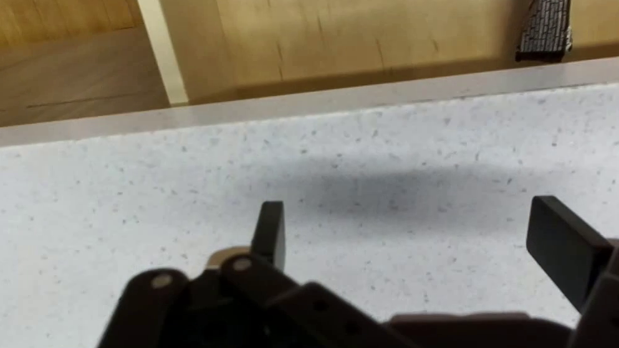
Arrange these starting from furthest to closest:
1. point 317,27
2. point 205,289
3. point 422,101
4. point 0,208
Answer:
point 317,27
point 0,208
point 422,101
point 205,289

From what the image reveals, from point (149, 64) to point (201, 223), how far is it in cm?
38.1

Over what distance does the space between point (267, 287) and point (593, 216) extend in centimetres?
17.5

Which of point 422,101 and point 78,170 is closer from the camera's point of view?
point 422,101

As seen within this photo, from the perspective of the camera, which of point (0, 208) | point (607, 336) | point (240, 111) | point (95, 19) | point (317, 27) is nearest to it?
point (607, 336)

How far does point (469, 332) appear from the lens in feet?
0.293

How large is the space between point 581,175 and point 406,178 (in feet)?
0.250

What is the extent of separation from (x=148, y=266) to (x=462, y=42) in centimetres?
25.8

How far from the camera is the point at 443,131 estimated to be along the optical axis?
7.80 inches

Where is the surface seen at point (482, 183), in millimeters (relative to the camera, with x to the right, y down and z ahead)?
(79, 4, 207)

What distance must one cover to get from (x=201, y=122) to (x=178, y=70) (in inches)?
2.66

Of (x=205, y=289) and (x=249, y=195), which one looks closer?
(x=205, y=289)

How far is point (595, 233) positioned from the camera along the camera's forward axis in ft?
0.416

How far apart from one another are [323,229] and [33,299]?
0.631ft

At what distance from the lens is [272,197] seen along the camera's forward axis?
0.227 m

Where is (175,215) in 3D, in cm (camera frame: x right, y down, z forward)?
(-7.0, 2.2, 24.1)

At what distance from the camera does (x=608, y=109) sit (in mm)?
184

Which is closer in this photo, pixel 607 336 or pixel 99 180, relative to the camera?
pixel 607 336

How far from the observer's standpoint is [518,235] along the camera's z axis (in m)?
0.217

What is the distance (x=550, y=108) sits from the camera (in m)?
0.187

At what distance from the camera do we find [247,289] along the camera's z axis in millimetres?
103

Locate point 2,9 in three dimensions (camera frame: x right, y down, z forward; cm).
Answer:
(-73.7, -39.6, 110.5)

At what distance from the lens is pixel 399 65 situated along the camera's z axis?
1.112 feet
